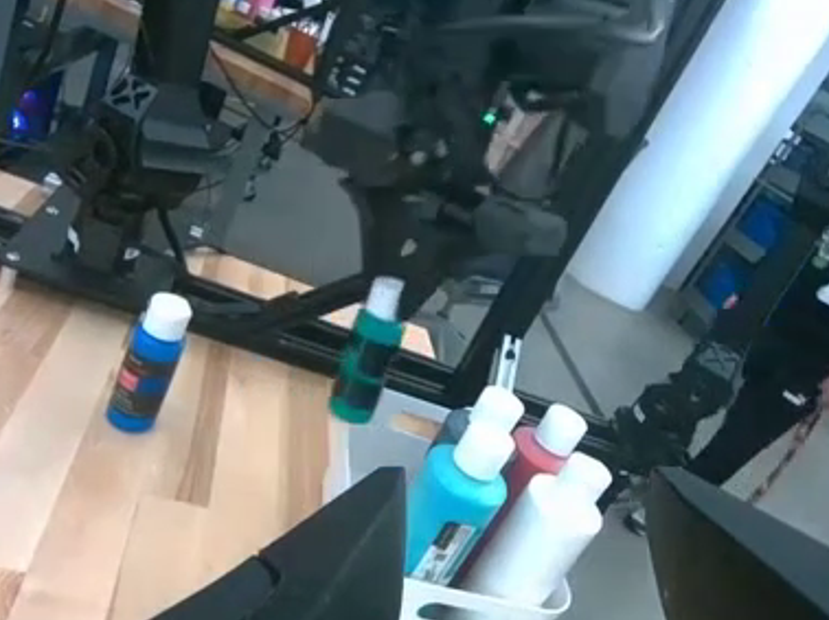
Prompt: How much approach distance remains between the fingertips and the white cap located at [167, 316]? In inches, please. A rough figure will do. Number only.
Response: 14

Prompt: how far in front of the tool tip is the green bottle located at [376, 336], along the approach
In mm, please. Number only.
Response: 340

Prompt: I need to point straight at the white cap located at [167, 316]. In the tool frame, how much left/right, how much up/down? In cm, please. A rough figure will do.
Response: 21 left / 6 down

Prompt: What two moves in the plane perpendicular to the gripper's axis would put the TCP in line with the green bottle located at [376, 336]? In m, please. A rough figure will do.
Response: 0.08 left / 0.08 down

